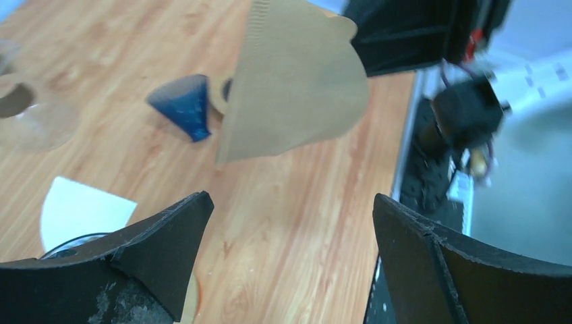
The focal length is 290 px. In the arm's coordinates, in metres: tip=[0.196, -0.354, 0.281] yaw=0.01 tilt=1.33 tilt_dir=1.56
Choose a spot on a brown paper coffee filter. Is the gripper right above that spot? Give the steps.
Brown paper coffee filter: at (299, 99)
Where the gripper would land: (271, 262)
Offset right in the picture ≈ 0.006 m
Offset up in the picture ≈ 0.061 m
Picture right, in the arm's axes = (cos(yaw), sin(yaw)) = (cos(0.01), sin(0.01)) = (1.000, 0.010)
Picture up, in the arm's axes = (-sin(yaw), cos(yaw)) = (-0.010, 1.000)
Move = offset right × picture right + offset up × picture up = 0.006 × (1.000, 0.010) + 0.061 × (-0.010, 1.000) = (0.005, 0.061) m
Goal = tip + move = (0.196, -0.354) + (0.005, 0.061) = (0.201, -0.293) m
Length of the move = √(0.005² + 0.061²) = 0.061 m
Lined up (within 0.02 m)? 0.061 ≥ 0.02, so no
